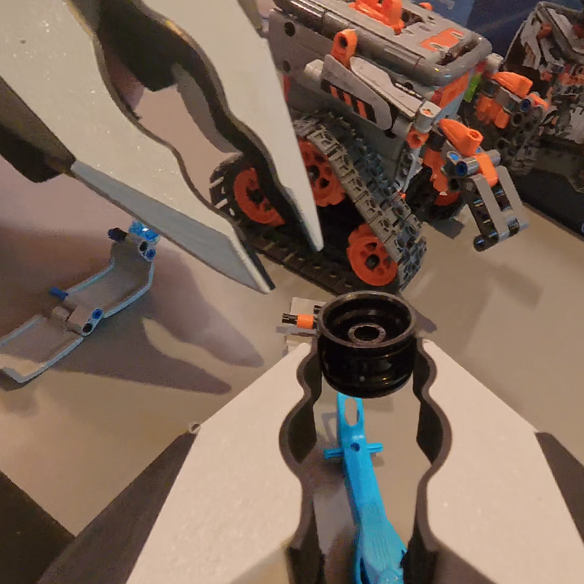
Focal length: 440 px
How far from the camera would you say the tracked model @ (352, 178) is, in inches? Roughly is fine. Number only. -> 9
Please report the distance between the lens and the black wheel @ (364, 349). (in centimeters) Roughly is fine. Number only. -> 12
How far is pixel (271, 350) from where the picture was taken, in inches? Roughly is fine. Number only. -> 9
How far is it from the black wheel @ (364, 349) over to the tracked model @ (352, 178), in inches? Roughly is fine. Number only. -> 5
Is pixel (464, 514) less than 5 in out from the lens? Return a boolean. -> True
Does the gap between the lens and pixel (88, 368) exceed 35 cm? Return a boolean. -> False
